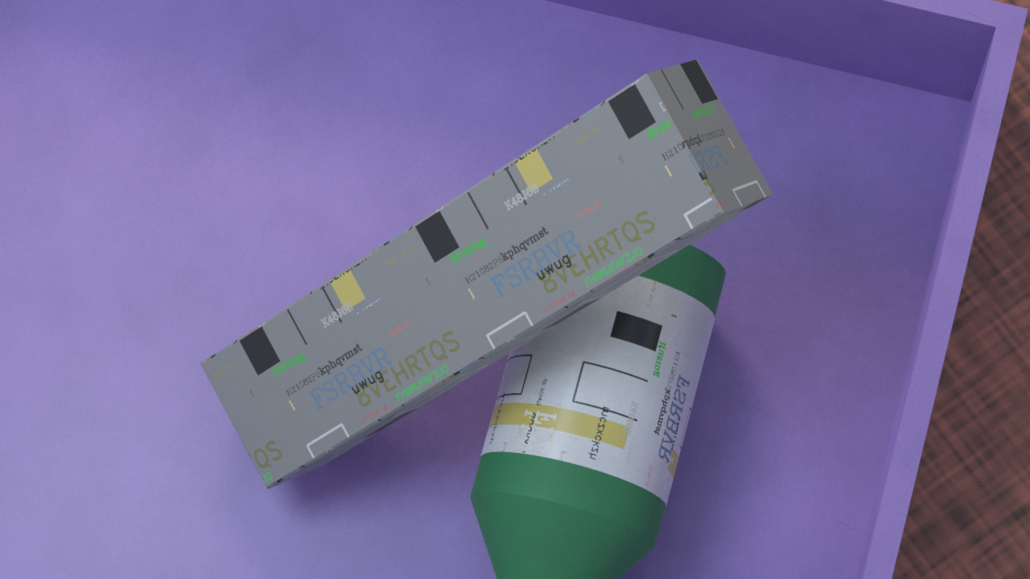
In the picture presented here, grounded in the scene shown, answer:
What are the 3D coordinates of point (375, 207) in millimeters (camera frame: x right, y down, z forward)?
(-46, -27, 984)

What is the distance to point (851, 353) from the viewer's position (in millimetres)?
965

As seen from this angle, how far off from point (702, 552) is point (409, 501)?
95 millimetres

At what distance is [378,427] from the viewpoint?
36.61 inches

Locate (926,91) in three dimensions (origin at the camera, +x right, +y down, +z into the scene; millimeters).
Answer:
(136, -66, 987)

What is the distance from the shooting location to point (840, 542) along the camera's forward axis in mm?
949

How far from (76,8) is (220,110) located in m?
0.062

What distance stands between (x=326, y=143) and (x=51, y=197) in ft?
0.304

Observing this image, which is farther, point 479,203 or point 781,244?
point 781,244

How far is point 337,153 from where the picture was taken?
0.990 meters

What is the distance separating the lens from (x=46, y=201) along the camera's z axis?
38.96 inches

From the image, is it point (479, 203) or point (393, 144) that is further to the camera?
point (393, 144)

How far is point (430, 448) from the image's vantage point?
963mm

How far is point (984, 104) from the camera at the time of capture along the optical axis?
910 millimetres

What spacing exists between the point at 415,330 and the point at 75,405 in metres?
0.139

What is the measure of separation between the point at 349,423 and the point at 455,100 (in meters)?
0.134

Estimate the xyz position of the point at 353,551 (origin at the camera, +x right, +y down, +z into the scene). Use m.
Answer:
(-0.052, 0.084, 0.955)

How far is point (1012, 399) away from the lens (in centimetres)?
96.2

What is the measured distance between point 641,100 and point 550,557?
14.9 centimetres

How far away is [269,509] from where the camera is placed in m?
0.960
